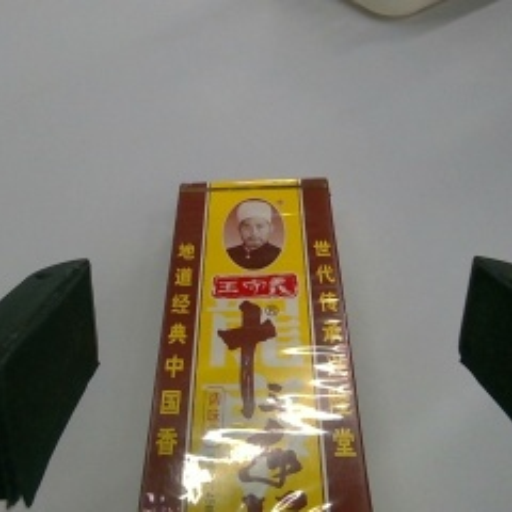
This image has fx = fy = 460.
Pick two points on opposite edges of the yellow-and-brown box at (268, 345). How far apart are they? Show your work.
Real size ≈ 5.7 cm
Endpoints: (161, 345), (348, 345)
Size in the image = 348 - 161 = 187 px
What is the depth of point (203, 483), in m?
0.118
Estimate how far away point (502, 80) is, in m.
0.246
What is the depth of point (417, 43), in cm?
27.2
